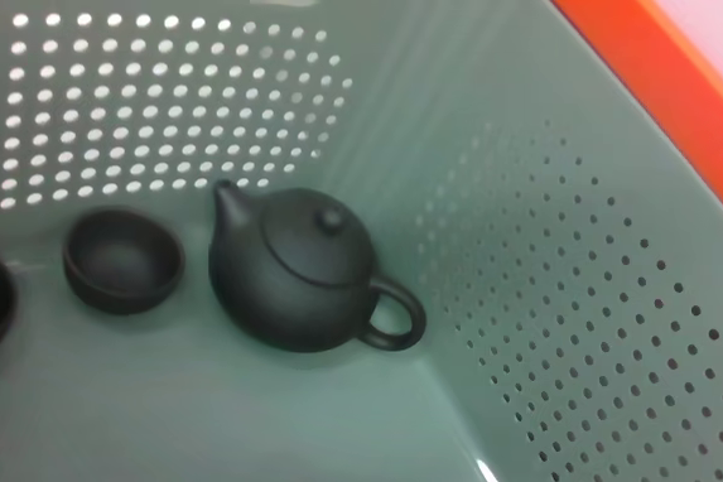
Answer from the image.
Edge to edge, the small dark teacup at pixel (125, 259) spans 49 mm.
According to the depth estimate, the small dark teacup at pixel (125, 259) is 322 mm from the camera.
